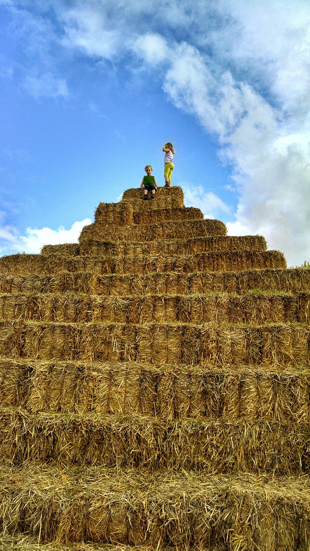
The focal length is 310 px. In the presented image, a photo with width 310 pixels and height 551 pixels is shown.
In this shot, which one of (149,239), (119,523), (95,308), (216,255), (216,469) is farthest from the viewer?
(149,239)

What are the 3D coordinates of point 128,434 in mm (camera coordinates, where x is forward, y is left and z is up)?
(3787, 319, -1922)

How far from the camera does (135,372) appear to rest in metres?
4.24

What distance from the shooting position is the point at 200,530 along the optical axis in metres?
3.02

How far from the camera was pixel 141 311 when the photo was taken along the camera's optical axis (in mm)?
5504

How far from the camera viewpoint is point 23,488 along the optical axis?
10.9 feet

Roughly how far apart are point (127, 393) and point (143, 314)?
1.60 meters

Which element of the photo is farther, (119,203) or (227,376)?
(119,203)

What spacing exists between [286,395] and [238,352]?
2.93 ft

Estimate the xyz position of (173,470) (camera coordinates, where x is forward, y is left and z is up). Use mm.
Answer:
(3672, -219, -2276)

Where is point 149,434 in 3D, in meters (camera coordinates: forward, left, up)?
(3.77, 0.06, -1.91)

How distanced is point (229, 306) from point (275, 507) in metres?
2.90

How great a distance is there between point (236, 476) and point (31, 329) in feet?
12.1

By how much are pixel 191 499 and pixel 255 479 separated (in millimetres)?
839

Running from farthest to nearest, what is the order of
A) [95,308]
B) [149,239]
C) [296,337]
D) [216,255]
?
1. [149,239]
2. [216,255]
3. [95,308]
4. [296,337]

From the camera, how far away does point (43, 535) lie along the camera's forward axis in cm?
316

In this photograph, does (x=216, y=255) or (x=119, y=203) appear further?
(x=119, y=203)

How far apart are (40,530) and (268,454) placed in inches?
102

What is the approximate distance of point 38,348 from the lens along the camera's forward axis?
521 centimetres

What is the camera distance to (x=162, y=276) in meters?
6.14

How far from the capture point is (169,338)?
4770 millimetres

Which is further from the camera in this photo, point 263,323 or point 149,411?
point 263,323

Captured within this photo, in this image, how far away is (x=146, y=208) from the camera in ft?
31.2
